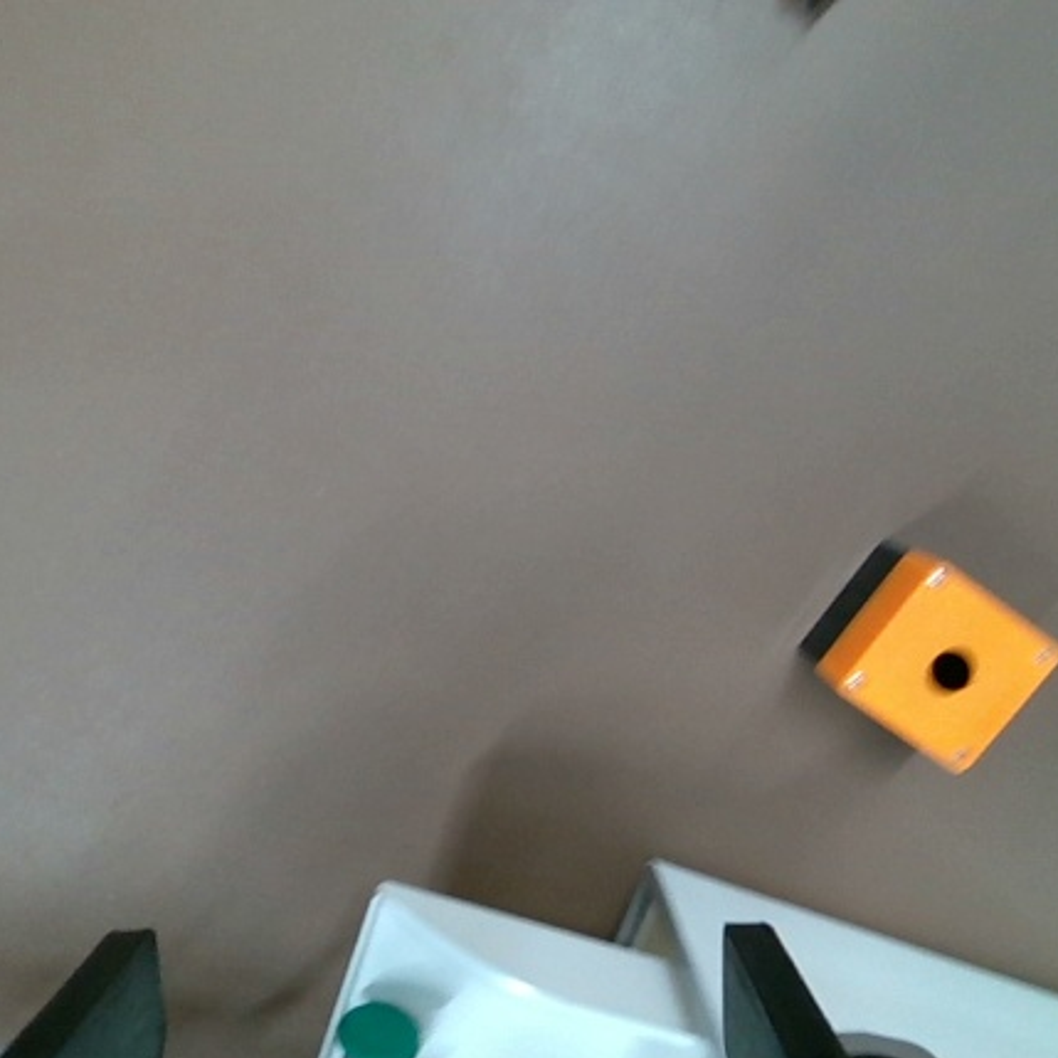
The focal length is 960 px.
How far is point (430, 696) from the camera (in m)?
0.502
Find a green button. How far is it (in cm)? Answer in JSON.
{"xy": [381, 1037], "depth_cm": 43.1}
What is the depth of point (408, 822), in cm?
52.0
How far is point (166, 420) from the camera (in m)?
0.466
